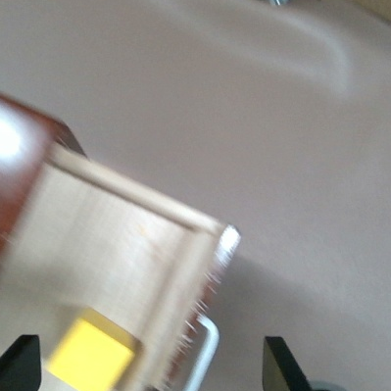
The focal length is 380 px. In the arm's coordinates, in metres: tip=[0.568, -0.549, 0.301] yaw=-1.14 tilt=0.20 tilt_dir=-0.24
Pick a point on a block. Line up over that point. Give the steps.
Block: pixel (90, 357)
Spot straight below the gripper: (140, 294)
Gap right in the picture: about -0.042 m
Gap up in the picture: about -0.043 m
Picture right, in the arm's axes = (cos(yaw), sin(yaw)) = (cos(-1.14), sin(-1.14)) = (0.418, -0.909)
Picture up, in the arm's axes = (-sin(yaw), cos(yaw)) = (0.909, 0.418)
Move = gap right * picture right + gap up * picture up = -0.042 * (0.418, -0.909) + (-0.043) * (0.909, 0.418) = (-0.057, 0.020) m
Target = tip + move = (0.568, -0.549) + (-0.057, 0.020) = (0.511, -0.529) m
Length of the move = sqrt((-0.057)^2 + 0.020^2) = 0.060 m
Lined up already (within 0.02 m)? 0.060 >= 0.02, so no
